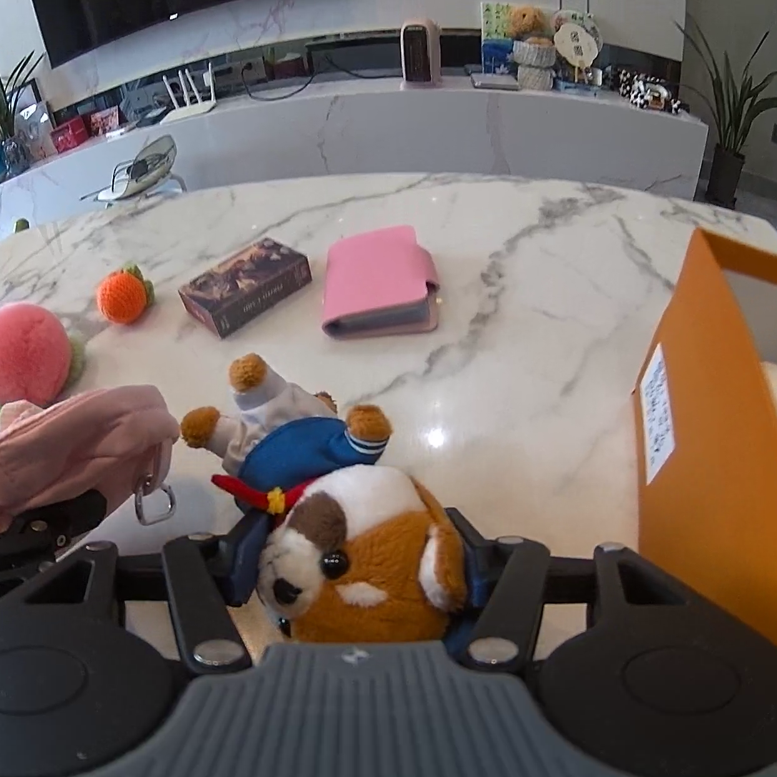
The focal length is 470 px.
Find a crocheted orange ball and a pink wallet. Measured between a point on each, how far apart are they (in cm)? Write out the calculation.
Crocheted orange ball: at (123, 293), depth ≈ 33.1 cm
Pink wallet: at (381, 282), depth ≈ 30.5 cm
Gap across the image ≈ 20.1 cm
Depth gap = 33.1 - 30.5 = 2.6 cm
Straight-line distance = √(gap across the image² + depth gap²) = √(20.1² + 2.6²) = 20.3 cm
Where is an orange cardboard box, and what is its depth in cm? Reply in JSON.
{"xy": [721, 516], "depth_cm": 11.7}
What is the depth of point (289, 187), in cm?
48.6
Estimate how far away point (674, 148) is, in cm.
111.1
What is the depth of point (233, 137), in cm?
133.1
